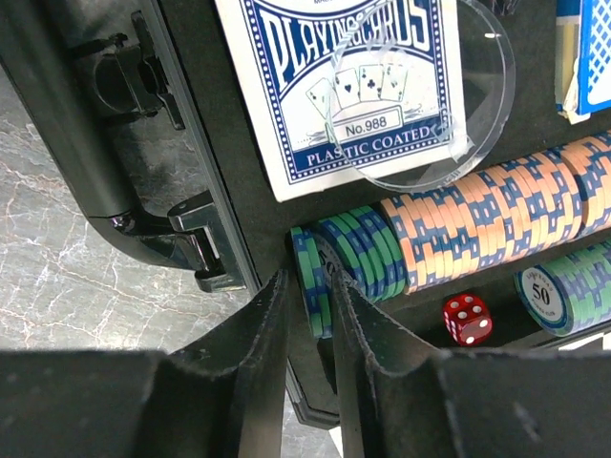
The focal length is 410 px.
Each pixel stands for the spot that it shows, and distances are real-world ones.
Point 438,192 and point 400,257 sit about twenty-eight millimetres from each other.
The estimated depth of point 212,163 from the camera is one hundred thirty-three millimetres.
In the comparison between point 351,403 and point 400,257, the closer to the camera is point 351,403.
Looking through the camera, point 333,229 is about one hundred forty-four millimetres away.
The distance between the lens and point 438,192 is one hundred forty-six millimetres.
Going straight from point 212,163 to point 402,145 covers sixty-one millimetres.
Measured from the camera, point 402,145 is one hundred thirty millimetres away.
